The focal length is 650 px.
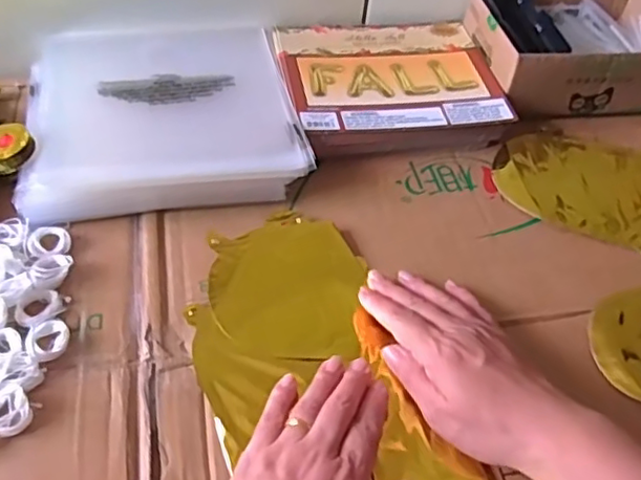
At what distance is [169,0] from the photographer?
721 millimetres

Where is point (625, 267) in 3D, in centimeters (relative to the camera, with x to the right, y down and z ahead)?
(23.5, 2.1, 51.7)

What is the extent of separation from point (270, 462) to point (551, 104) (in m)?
0.43

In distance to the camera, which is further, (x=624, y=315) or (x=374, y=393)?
(x=624, y=315)

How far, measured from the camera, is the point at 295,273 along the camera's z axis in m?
0.49

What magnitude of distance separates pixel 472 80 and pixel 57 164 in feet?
1.24

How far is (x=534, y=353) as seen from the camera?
18.52 inches

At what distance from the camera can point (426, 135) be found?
0.58 m

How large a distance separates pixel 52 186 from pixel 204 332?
164mm

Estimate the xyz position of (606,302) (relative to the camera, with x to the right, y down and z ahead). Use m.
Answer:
(0.210, 0.045, 0.492)

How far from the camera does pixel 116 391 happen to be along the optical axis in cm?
41.9

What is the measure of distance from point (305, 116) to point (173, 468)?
1.006 feet

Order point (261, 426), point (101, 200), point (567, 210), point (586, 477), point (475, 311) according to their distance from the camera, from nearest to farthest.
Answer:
1. point (586, 477)
2. point (261, 426)
3. point (475, 311)
4. point (101, 200)
5. point (567, 210)

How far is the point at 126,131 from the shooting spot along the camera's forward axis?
1.743 ft

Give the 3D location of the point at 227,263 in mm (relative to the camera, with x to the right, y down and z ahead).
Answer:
(-70, 17, 482)

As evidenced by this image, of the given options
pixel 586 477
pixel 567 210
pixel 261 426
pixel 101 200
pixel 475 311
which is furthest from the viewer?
pixel 567 210

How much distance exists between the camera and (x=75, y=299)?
1.508 feet

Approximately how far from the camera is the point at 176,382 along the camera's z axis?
0.43 metres

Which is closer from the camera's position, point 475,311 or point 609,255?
point 475,311

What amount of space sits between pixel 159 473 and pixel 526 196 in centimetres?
36.6

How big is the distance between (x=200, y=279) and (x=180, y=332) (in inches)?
1.89

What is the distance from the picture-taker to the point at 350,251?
1.661ft

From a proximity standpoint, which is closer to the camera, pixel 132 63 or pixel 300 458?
pixel 300 458
